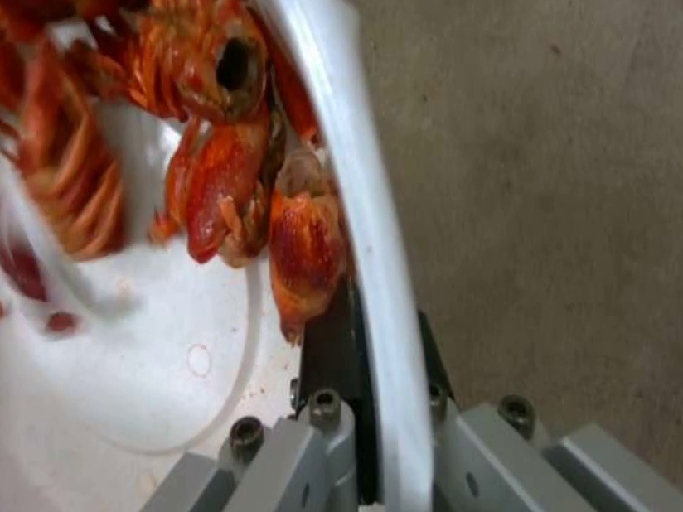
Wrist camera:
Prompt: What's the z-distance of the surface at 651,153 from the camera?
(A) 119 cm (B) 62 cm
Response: (B) 62 cm

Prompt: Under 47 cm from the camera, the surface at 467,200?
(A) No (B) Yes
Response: (A) No

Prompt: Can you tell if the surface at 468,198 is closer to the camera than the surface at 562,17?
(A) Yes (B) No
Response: (B) No

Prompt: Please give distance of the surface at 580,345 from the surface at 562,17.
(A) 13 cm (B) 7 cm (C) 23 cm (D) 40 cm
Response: (D) 40 cm

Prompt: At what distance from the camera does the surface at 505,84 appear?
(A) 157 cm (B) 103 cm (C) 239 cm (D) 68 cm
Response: (D) 68 cm

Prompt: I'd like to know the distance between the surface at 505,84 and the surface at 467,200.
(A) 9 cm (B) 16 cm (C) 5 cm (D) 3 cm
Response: (B) 16 cm

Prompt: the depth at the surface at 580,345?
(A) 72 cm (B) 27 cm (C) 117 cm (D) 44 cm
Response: (A) 72 cm

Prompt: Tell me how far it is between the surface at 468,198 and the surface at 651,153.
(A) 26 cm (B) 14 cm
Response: (A) 26 cm

